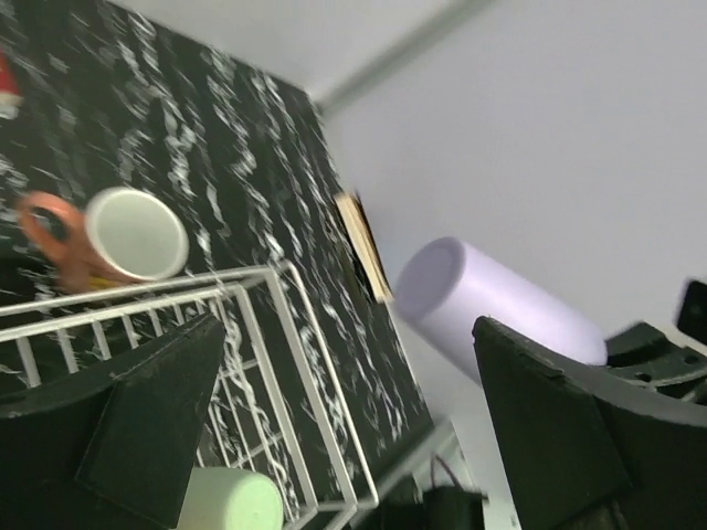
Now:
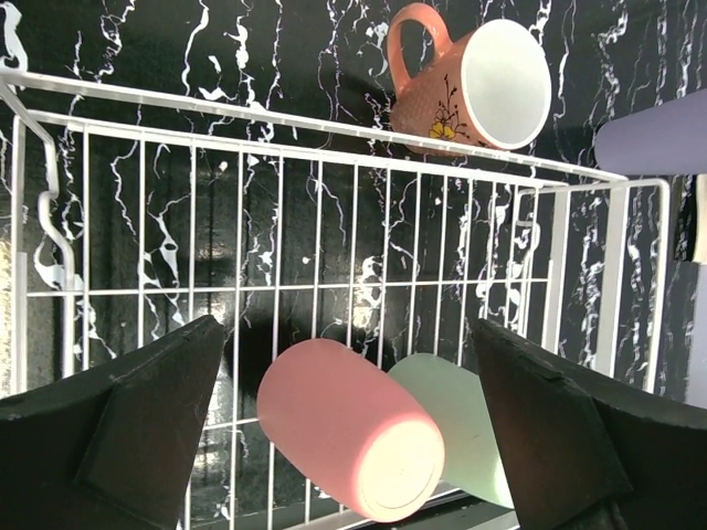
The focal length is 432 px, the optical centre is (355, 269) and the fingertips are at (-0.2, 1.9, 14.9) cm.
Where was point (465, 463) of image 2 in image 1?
out of view
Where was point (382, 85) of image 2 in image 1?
[36, 257]
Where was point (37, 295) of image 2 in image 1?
out of view
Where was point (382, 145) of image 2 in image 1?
[56, 308]
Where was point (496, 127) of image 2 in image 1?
[147, 265]
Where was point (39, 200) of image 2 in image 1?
out of view
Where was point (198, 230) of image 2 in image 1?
out of view
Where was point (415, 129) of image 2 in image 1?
[81, 287]
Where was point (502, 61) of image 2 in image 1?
[128, 217]
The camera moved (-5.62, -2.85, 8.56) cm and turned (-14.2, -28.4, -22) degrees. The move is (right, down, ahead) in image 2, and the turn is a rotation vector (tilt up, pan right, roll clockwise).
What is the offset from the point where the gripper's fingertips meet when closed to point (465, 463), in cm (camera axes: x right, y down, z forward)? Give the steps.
Same point in image 1: out of view, so can't triangulate
Depth by eye ≈ 24.3 cm
Right of the camera = (x - centre x) × depth / focal length = (465 - 355) × 24.3 / 432 = 6.2 cm
Down from the camera = (y - centre y) × depth / focal length = (463 - 269) × 24.3 / 432 = 10.9 cm
Offset = (right, down, depth) - fingertips = (6.2, 10.9, 24.3) - (-0.2, 1.9, 14.9) = (6.4, 9.0, 9.4) cm
Between the fingers? no
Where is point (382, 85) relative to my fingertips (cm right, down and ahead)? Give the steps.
Same point in image 1: (36, 257)
Lens distortion: too large to triangulate
Depth by eye ≈ 35.0 cm
Right of the camera = (x - centre x) × depth / focal length = (382 - 355) × 35.0 / 432 = 2.2 cm
Down from the camera = (y - centre y) × depth / focal length = (85 - 269) × 35.0 / 432 = -14.9 cm
Offset = (right, down, depth) - fingertips = (2.2, -14.9, 35.0) - (-0.2, 1.9, 14.9) = (2.4, -16.8, 20.1) cm
Between the fingers? no
